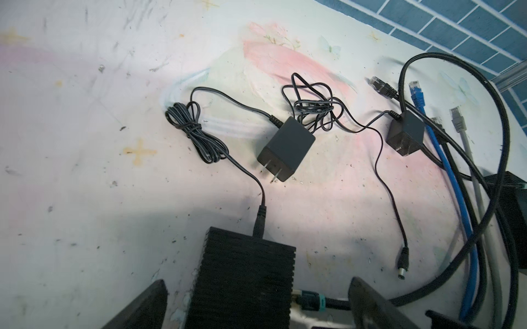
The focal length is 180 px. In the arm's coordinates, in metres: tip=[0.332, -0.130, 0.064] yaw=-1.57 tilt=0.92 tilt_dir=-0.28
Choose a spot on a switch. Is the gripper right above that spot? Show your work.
Switch: at (242, 279)
Where the gripper would land: (239, 282)
Offset right in the image: about 0.002 m
Offset up in the image: about 0.002 m
Image right, in the arm's axes = (cos(yaw), sin(yaw)) = (cos(-1.57), sin(-1.57)) = (0.001, -1.000)
Image up, in the arm's axes = (-sin(yaw), cos(yaw)) = (1.000, 0.001)
Move = offset right * image right + offset up * image up = 0.002 * (0.001, -1.000) + 0.002 * (1.000, 0.001) = (0.002, -0.002) m
New position = tip + move = (0.332, -0.130) + (0.002, -0.002) = (0.334, -0.132) m
Length of the move = sqrt(0.002^2 + (-0.002)^2) = 0.003 m
Lined up (within 0.02 m)? 0.003 < 0.02, so yes
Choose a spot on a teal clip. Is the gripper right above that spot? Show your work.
Teal clip: at (322, 303)
Where the gripper would land: (239, 282)
Offset right in the image: about 0.068 m
Offset up in the image: about -0.016 m
Image right, in the arm's axes = (cos(yaw), sin(yaw)) = (cos(-1.57), sin(-1.57)) = (0.001, -1.000)
Image up, in the arm's axes = (-sin(yaw), cos(yaw)) = (1.000, 0.001)
Move = offset right * image right + offset up * image up = 0.068 * (0.001, -1.000) + (-0.016) * (1.000, 0.001) = (-0.016, -0.068) m
New position = tip + move = (0.332, -0.130) + (-0.016, -0.068) = (0.316, -0.198) m
Length of the move = sqrt((-0.016)^2 + (-0.068)^2) = 0.070 m
Lined up (within 0.02 m)? 0.070 >= 0.02, so no
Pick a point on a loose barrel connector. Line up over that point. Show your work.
Loose barrel connector: at (403, 267)
Where the gripper would land: (239, 282)
Offset right in the image: about 0.178 m
Offset up in the image: about 0.006 m
Image right, in the arm's axes = (cos(yaw), sin(yaw)) = (cos(-1.57), sin(-1.57)) = (0.001, -1.000)
Image up, in the arm's axes = (-sin(yaw), cos(yaw)) = (1.000, 0.001)
Move = offset right * image right + offset up * image up = 0.178 * (0.001, -1.000) + 0.006 * (1.000, 0.001) = (0.006, -0.178) m
New position = tip + move = (0.332, -0.130) + (0.006, -0.178) = (0.338, -0.308) m
Length of the move = sqrt(0.006^2 + (-0.178)^2) = 0.178 m
Lined up to begin with (within 0.02 m)? 0.178 >= 0.02, so no
